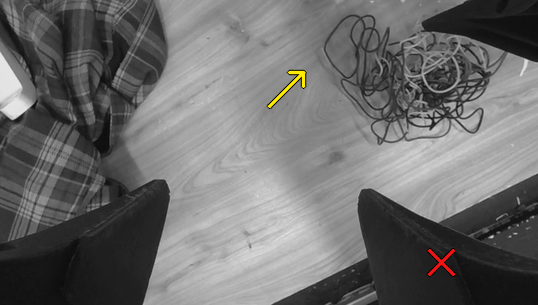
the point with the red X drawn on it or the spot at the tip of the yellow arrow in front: point with the red X drawn on it
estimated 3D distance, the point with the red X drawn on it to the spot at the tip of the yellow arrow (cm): 29.1
